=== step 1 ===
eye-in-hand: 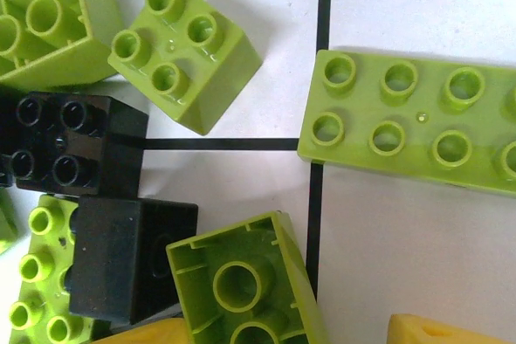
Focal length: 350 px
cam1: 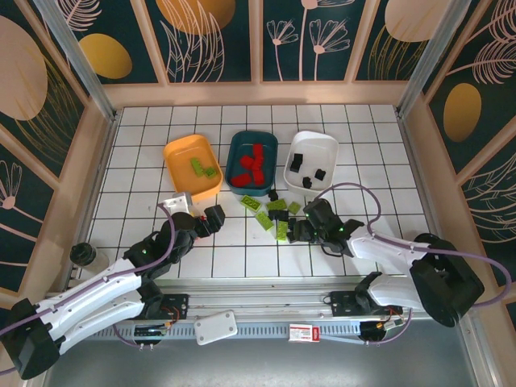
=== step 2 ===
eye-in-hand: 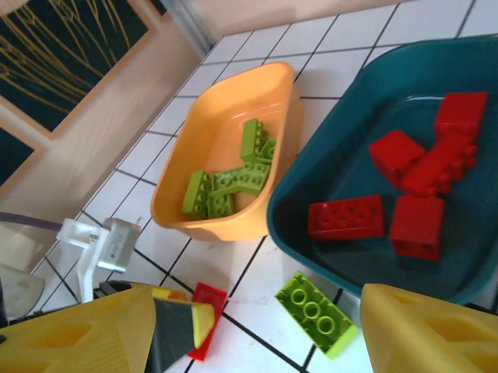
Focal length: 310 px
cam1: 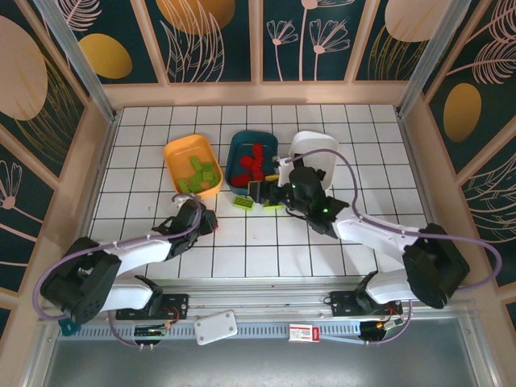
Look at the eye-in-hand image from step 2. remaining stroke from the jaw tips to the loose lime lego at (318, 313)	10.4 cm
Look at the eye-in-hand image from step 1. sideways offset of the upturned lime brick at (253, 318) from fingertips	left by 0.9 cm
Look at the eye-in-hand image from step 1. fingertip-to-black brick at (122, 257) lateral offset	left by 4.1 cm
